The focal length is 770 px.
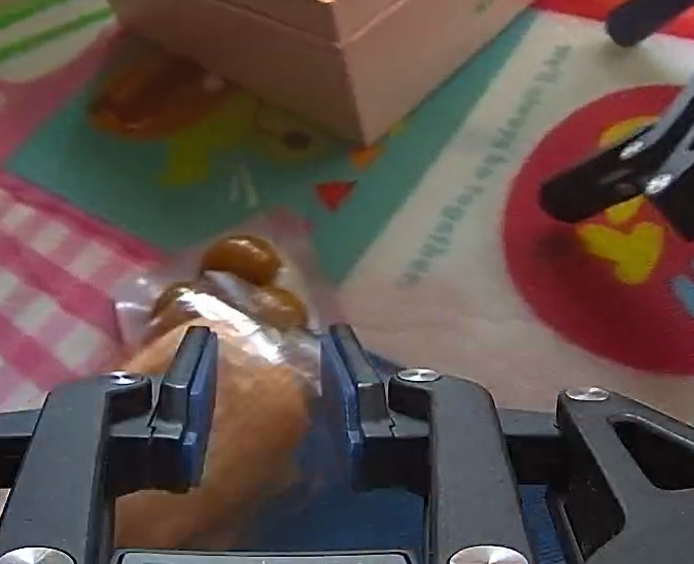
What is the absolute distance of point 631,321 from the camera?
0.755 ft

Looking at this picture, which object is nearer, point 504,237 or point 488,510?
point 488,510

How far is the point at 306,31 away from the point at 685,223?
156 millimetres

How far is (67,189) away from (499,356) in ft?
0.67

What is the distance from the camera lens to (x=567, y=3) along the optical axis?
336 mm

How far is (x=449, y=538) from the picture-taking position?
0.07 metres

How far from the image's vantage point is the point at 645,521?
0.233 feet

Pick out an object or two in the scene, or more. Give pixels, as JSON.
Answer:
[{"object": "wrapped bun", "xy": [228, 403]}]

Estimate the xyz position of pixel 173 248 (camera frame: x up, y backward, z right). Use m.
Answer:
(0.012, -0.291, -0.066)

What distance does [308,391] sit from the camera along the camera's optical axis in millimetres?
204

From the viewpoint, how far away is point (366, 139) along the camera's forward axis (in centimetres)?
29.8

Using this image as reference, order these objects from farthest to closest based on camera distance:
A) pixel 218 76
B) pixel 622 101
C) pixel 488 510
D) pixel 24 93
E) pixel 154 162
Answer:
1. pixel 24 93
2. pixel 218 76
3. pixel 154 162
4. pixel 622 101
5. pixel 488 510

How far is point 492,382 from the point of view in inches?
9.04

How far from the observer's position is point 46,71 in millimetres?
394

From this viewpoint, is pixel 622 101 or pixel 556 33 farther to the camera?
pixel 556 33

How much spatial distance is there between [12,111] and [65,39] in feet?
0.21

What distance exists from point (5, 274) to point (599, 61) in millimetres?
266

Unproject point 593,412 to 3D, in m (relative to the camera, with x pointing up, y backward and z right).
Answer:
(-0.017, -0.096, 0.032)
